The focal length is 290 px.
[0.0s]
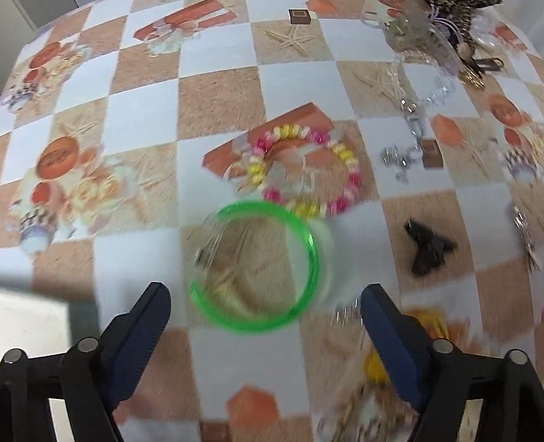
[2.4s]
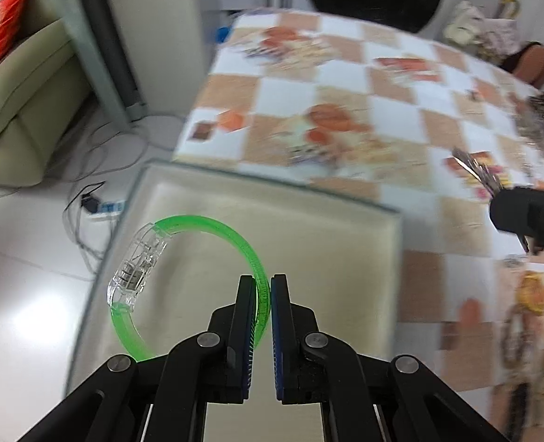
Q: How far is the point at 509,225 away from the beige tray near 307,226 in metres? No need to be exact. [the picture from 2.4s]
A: 0.16 metres
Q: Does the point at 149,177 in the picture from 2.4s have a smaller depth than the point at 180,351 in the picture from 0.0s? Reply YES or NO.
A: NO
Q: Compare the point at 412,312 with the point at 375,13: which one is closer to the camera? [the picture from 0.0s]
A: the point at 412,312
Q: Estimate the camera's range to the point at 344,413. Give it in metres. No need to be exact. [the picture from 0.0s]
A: 0.15 metres
